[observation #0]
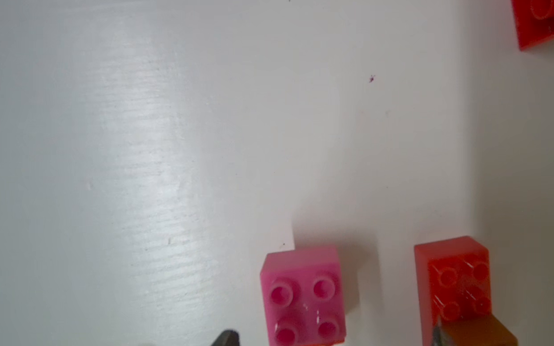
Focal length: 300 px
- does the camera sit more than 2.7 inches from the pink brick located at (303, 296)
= Yes
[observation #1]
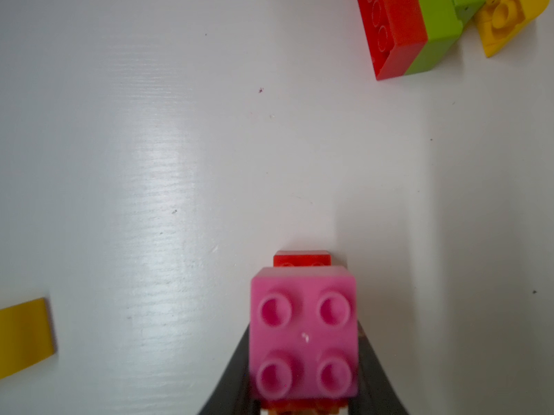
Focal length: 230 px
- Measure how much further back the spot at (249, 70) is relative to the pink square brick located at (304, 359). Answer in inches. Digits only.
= 3.2
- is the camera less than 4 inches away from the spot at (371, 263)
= No
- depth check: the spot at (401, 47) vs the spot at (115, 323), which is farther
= spot at (115, 323)
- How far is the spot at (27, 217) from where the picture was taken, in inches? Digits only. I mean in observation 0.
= 6.2
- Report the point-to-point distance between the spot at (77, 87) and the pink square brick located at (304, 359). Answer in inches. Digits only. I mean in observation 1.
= 7.4
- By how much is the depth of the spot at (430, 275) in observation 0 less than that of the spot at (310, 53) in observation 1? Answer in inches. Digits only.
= 0.8
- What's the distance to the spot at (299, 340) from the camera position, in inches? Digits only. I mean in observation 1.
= 2.7
